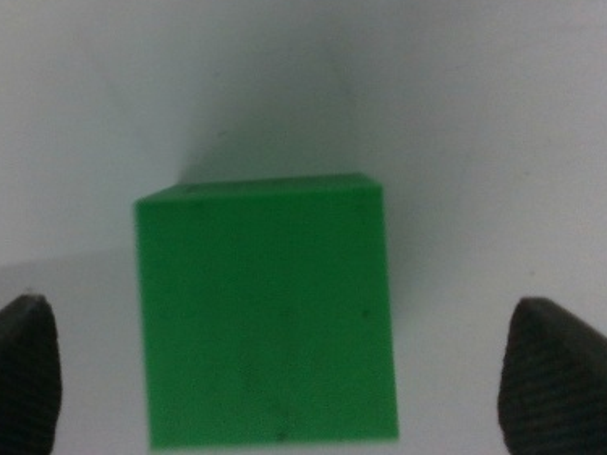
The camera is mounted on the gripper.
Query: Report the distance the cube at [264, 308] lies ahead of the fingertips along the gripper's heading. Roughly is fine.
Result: Looks like 1 inch.
